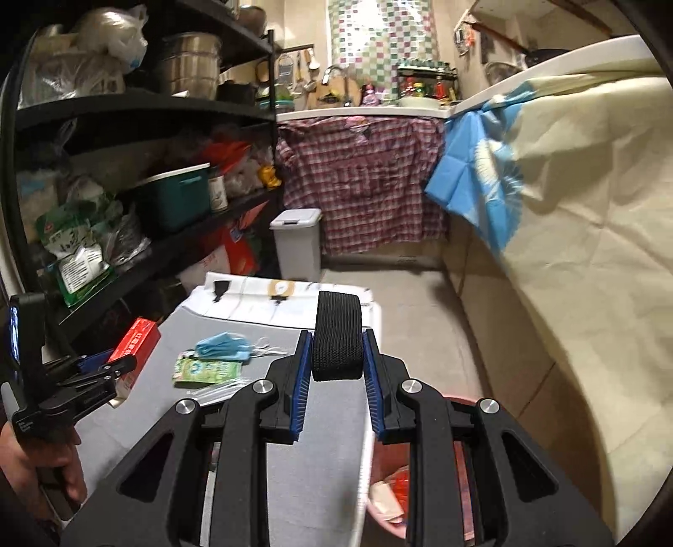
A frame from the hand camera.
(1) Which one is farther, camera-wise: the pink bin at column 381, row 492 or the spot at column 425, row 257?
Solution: The spot at column 425, row 257, it's more distant.
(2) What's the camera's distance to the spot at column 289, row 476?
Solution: The camera is 23 cm from the spot at column 289, row 476.
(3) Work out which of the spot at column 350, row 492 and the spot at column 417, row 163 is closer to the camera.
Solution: The spot at column 350, row 492, I think.
